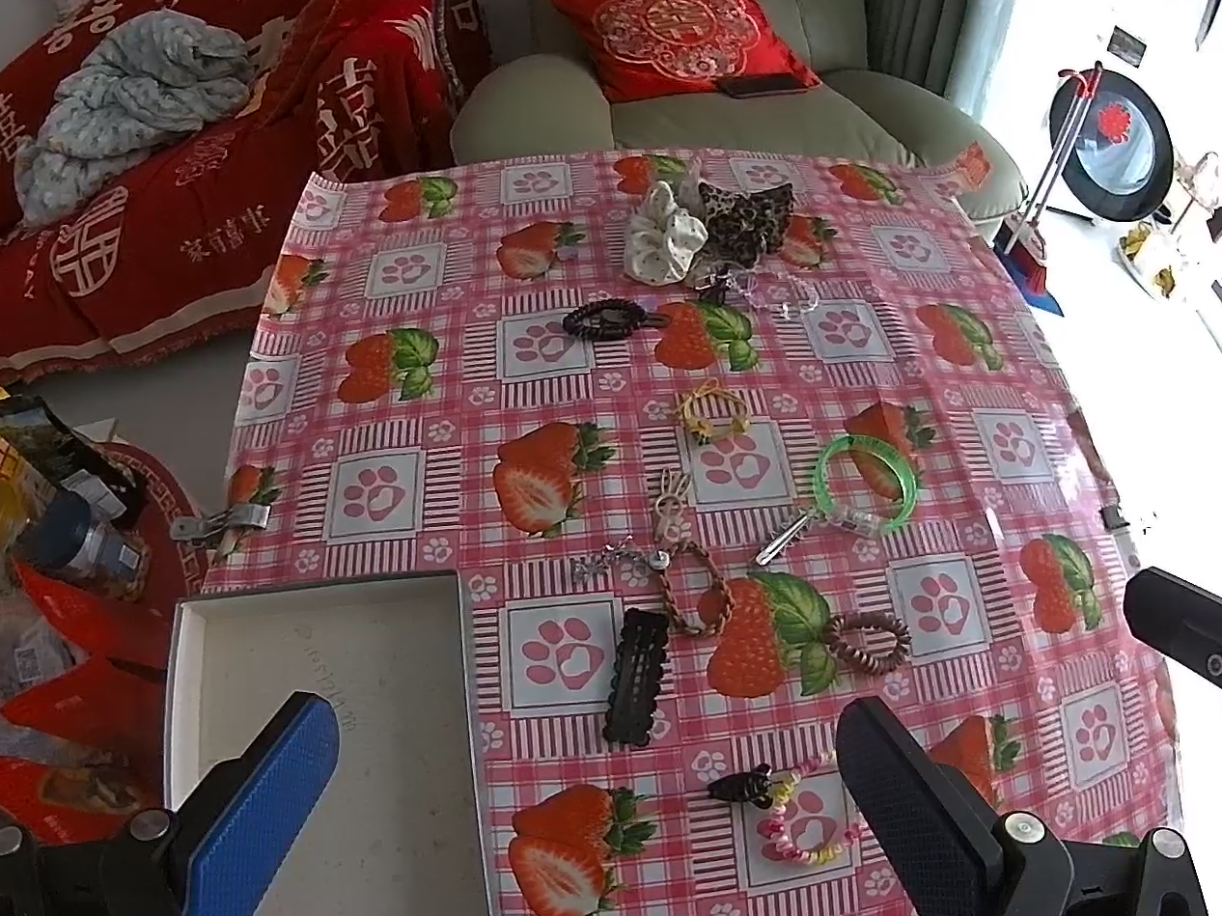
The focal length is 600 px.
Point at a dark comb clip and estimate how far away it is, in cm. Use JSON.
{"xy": [644, 631], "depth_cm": 34.3}
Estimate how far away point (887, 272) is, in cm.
47.6
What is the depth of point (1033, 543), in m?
0.355
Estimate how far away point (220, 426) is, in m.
1.065
